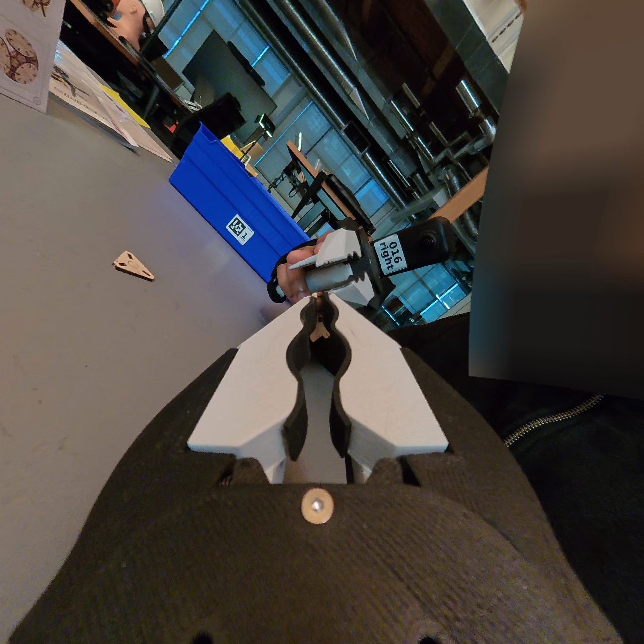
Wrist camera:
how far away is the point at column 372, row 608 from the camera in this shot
Around 0.04 meters.

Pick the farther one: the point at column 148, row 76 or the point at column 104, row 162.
I'd go with the point at column 148, row 76.

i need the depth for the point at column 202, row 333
It's roughly 0.22 meters from the lens.

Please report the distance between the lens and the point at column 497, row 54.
Roughly 1.94 meters.

